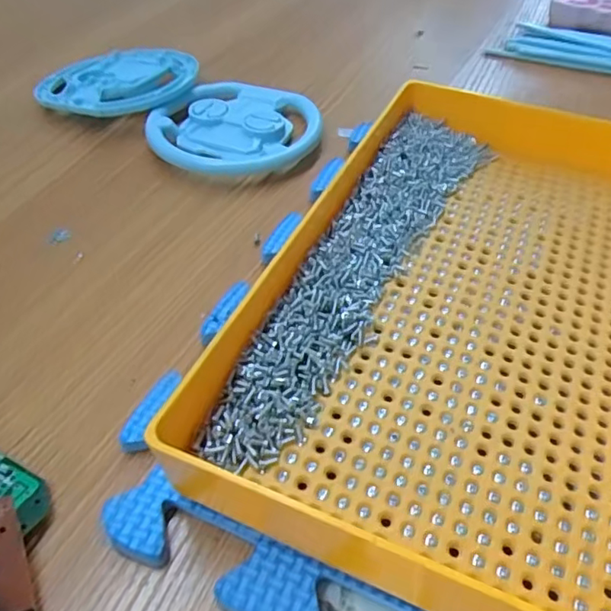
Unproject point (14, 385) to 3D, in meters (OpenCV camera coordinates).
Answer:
(-0.116, 0.032, 0.228)

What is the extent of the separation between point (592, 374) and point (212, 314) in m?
0.152

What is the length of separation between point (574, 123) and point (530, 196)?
4.4cm

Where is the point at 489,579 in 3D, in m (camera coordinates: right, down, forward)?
(0.052, 0.077, 0.160)

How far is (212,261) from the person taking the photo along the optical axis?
0.281 meters

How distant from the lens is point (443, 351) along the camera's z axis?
0.215 meters

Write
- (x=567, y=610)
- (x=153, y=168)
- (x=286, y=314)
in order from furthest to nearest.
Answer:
(x=153, y=168), (x=286, y=314), (x=567, y=610)

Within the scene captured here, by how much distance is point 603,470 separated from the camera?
18.3 centimetres

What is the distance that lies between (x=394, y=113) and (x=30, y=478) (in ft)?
0.795

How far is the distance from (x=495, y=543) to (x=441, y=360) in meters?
0.067

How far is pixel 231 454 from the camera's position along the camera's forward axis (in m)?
0.184

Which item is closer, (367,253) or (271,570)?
(271,570)

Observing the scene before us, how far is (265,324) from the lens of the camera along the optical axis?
0.690ft

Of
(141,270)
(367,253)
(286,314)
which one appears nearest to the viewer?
(286,314)

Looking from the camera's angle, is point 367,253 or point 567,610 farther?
point 367,253

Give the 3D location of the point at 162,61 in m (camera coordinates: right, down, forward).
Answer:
(-0.096, -0.165, 0.383)

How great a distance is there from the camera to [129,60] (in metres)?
0.396

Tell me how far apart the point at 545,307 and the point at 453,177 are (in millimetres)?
90

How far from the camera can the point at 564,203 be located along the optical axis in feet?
0.924

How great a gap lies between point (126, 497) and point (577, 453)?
5.91 inches

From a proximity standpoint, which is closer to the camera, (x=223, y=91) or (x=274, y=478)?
(x=274, y=478)

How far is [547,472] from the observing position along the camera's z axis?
183 millimetres

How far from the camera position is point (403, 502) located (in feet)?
0.577
